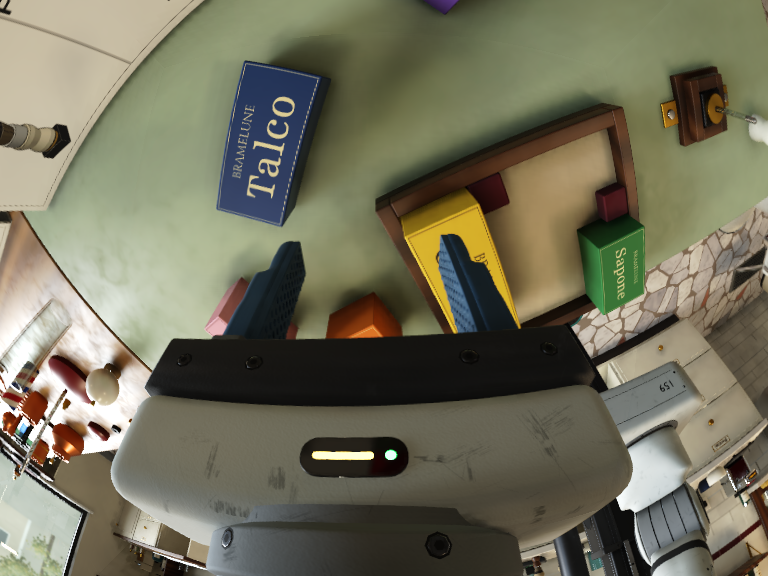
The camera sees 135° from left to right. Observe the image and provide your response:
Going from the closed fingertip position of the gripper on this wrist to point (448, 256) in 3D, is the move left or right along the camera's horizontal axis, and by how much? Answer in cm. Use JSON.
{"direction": "right", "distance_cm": 3.5}

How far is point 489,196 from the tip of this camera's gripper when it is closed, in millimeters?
105

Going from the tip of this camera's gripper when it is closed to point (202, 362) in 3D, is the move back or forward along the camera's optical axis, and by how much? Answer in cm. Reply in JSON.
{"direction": "back", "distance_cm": 9.1}

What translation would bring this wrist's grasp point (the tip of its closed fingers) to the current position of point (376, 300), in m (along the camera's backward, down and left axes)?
(-0.120, 0.028, 0.000)

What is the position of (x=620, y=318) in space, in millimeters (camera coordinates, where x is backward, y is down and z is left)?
(-1340, 154, -1197)

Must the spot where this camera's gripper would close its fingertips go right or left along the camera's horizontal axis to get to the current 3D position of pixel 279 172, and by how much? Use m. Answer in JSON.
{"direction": "left", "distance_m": 0.059}

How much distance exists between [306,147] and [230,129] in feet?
0.172

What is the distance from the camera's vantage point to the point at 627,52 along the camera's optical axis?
162 millimetres

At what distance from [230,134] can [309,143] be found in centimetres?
5.5

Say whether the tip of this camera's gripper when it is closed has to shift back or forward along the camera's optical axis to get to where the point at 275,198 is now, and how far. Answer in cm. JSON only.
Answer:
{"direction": "forward", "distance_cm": 3.5}

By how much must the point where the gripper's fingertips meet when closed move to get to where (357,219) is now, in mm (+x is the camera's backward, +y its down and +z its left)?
(-88, -37, 14)

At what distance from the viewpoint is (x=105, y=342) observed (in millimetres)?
329

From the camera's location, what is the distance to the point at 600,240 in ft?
0.708

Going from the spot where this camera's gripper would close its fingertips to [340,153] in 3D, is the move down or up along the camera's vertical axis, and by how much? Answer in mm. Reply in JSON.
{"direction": "up", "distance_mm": 80}

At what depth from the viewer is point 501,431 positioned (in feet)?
0.176

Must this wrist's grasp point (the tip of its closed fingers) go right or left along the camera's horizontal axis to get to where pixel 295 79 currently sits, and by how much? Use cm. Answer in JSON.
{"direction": "left", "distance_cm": 4.4}

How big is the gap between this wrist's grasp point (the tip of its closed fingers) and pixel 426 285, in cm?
10.0

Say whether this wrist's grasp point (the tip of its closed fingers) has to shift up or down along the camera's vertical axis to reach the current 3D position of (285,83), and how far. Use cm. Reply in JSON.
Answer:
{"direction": "up", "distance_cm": 10.2}

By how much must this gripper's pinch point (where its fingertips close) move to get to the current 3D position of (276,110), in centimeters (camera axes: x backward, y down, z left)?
(-0.3, -8.8, 5.7)

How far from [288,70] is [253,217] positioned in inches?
3.90
